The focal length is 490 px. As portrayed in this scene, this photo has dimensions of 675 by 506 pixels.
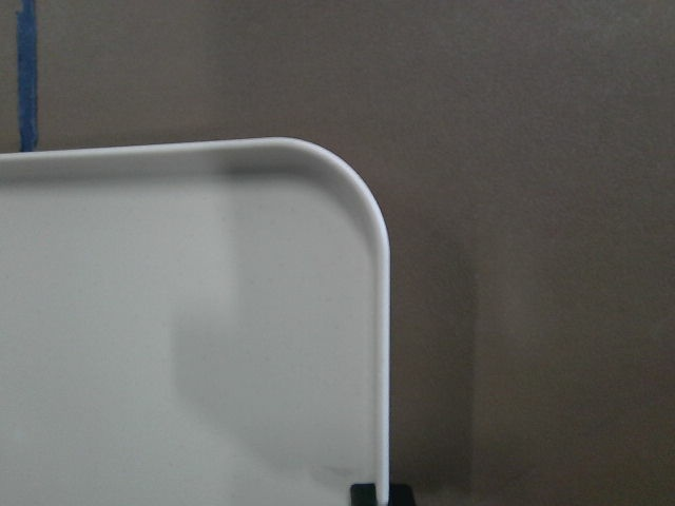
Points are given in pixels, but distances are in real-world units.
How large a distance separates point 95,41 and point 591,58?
0.176 meters

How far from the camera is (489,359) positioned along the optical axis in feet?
0.496

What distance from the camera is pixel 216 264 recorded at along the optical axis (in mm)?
173

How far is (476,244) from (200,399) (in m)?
0.110

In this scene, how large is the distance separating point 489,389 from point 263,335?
0.076 metres

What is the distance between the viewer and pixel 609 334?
0.141 metres

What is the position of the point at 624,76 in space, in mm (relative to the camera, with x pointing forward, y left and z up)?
(137, -81, 49)

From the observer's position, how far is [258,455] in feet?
0.552

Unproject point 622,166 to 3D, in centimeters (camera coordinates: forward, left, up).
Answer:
(13.8, -8.1, 2.4)

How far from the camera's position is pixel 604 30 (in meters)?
0.138

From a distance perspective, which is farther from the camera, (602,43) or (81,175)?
(81,175)

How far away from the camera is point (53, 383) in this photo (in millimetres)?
193

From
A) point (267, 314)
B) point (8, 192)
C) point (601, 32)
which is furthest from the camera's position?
point (8, 192)

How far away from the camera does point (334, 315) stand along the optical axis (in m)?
0.162

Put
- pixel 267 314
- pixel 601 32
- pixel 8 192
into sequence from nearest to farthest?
pixel 601 32
pixel 267 314
pixel 8 192

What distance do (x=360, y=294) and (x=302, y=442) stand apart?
5.4cm

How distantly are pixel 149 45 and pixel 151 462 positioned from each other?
15.5cm

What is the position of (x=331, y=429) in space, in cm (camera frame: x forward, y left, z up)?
(16.2, 0.2, -5.9)

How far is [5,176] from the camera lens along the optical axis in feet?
0.636

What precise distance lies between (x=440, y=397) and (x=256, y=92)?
0.393ft

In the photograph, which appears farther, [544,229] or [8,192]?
[8,192]

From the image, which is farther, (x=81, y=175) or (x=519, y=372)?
(x=81, y=175)

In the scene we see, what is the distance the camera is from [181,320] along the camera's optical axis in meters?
0.177
